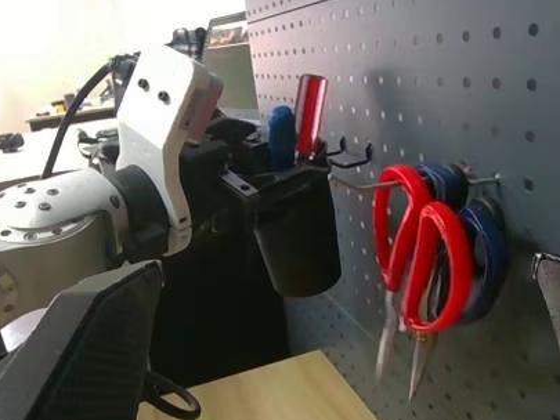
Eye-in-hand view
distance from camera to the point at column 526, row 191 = 26 centimetres.
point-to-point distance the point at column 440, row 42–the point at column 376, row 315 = 26 centimetres.
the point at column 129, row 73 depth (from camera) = 31 centimetres.
